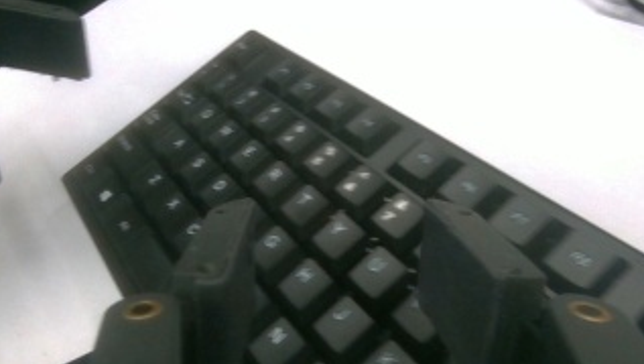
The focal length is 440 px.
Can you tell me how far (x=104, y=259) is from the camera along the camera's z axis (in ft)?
0.58

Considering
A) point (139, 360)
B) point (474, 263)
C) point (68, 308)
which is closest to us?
point (139, 360)

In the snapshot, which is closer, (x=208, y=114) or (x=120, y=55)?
(x=208, y=114)

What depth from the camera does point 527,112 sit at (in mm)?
188

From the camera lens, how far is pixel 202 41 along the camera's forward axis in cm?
28.5

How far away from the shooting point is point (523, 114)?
0.19 metres

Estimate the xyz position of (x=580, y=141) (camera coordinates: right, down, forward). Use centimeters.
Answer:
(9.8, -1.5, 17.4)

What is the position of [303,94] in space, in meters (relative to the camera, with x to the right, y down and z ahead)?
(-0.008, -0.038, 0.194)

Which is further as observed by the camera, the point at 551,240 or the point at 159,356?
the point at 551,240

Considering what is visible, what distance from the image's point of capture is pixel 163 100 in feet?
0.74

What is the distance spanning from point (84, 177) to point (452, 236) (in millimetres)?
183

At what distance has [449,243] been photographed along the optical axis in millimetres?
85

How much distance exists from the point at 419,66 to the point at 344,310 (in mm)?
136

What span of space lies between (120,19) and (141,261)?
0.795 ft

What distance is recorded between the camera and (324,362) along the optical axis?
0.13 m

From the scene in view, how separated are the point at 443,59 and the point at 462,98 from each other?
2.9 centimetres

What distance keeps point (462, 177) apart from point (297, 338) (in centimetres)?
7.4

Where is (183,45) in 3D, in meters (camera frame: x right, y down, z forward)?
(-0.090, -0.089, 0.288)

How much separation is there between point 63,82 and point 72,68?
16.4 centimetres

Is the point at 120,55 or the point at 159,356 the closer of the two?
the point at 159,356

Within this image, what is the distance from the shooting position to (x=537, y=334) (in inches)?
2.71

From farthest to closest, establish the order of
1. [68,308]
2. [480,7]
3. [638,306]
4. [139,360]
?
[480,7] → [68,308] → [638,306] → [139,360]

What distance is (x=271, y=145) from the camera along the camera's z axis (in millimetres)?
186
